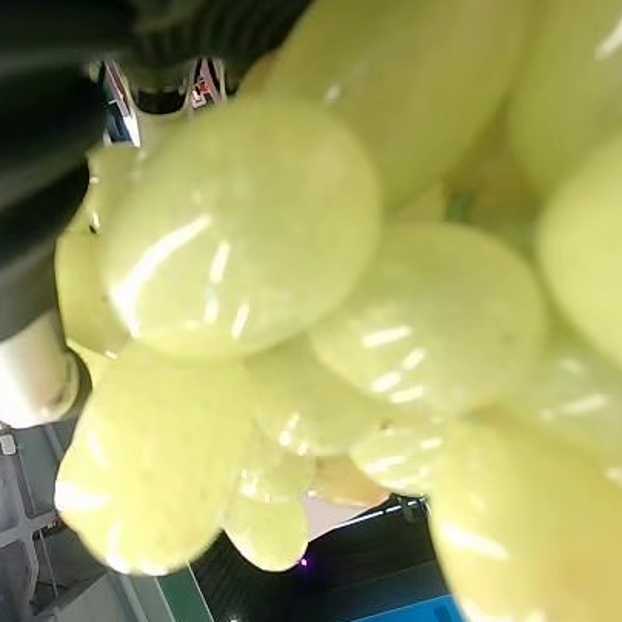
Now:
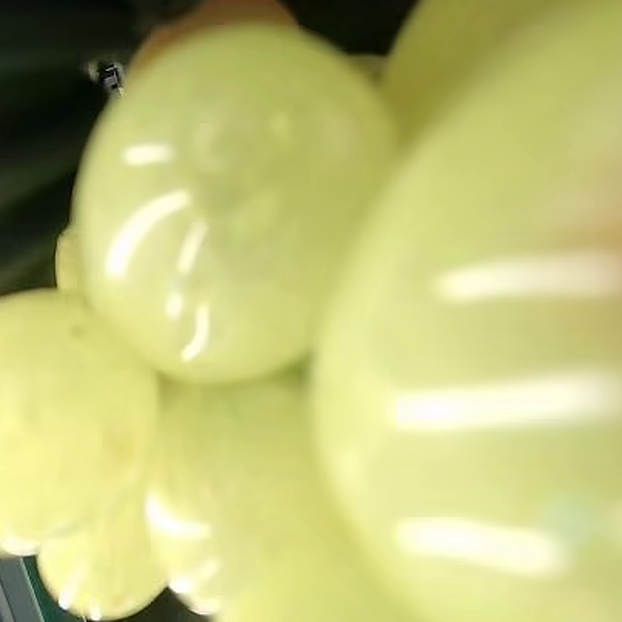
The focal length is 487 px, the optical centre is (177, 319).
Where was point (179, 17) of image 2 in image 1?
moved
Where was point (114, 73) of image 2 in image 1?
moved
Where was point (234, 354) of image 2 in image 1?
moved
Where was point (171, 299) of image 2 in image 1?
moved
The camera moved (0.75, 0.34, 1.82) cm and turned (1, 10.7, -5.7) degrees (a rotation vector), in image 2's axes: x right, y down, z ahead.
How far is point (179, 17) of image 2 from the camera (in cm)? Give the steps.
Same point in image 1: it moved, so can't triangulate
Depth ≈ 6.0 cm
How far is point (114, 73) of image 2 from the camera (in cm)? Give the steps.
Same point in image 1: it moved, so can't triangulate
Depth ≈ 6.1 cm
